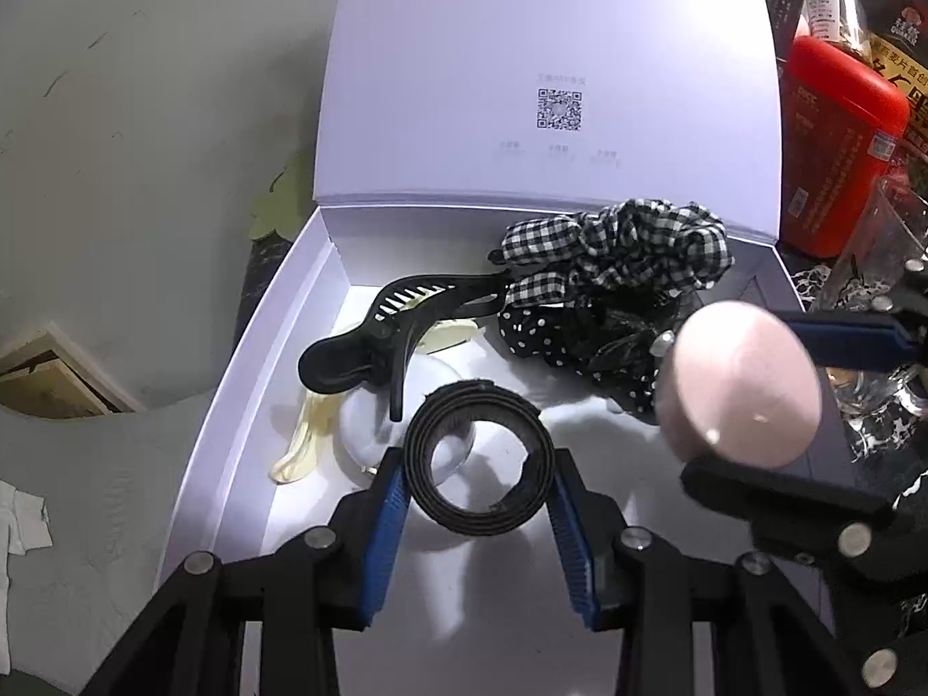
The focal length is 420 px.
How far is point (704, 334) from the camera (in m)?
0.10
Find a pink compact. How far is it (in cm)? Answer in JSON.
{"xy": [738, 385], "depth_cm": 9.3}
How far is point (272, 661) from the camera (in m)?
0.04
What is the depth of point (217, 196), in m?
0.34
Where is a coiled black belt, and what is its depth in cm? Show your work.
Position in the image: (459, 403)
Edge pixels: (408, 424), (547, 494)
Span in pixels = √((547 − 408)² + (494 − 424)²) = 156 px
Real span ≈ 4.2 cm
Depth = focal length × real span / span in pixels = 420 × 4.2 / 156 = 11.3 cm
